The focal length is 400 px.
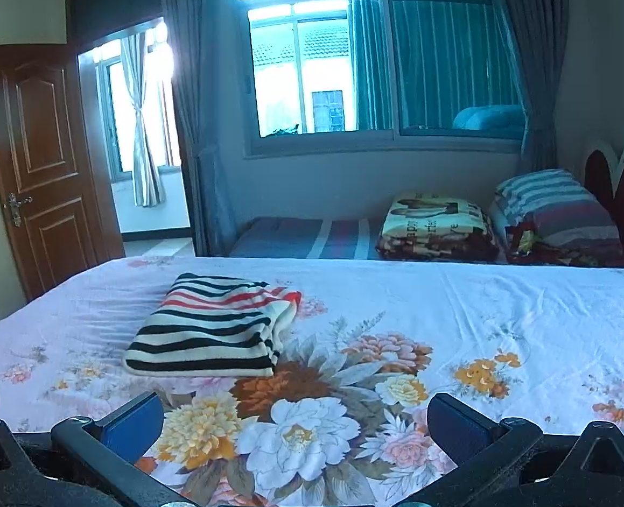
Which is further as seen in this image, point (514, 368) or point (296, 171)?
point (296, 171)

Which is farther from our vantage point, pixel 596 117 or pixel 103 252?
pixel 103 252

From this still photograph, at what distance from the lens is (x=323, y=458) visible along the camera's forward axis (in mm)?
284

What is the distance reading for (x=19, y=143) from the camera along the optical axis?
1.78 meters

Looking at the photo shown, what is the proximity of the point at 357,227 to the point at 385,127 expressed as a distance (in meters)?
0.65

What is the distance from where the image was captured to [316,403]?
354 mm

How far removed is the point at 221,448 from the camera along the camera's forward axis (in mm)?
299

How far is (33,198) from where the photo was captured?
6.288 feet

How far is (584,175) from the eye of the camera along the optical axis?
1901mm

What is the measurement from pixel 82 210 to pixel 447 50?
245.6 cm

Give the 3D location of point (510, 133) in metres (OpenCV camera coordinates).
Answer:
(1.149, -0.728, 2.063)

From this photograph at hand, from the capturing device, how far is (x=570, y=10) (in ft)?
5.42

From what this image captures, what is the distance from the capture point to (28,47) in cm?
174.0

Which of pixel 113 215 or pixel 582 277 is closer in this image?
pixel 582 277

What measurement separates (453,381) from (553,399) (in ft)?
0.35

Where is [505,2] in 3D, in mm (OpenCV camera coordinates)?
(1054, -1407, 1687)

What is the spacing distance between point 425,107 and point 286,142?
2.679 ft

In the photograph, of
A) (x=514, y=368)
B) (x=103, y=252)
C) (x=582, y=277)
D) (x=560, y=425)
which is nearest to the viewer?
(x=560, y=425)

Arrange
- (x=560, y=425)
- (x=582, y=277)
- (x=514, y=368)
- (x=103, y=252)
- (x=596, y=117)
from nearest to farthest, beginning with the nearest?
(x=560, y=425) < (x=514, y=368) < (x=582, y=277) < (x=596, y=117) < (x=103, y=252)

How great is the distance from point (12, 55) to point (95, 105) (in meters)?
0.81

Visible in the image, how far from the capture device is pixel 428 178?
82.99 inches

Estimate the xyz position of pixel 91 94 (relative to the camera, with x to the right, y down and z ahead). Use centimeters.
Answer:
(-151.4, -115.6, 234.0)

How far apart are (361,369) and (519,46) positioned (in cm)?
214.6
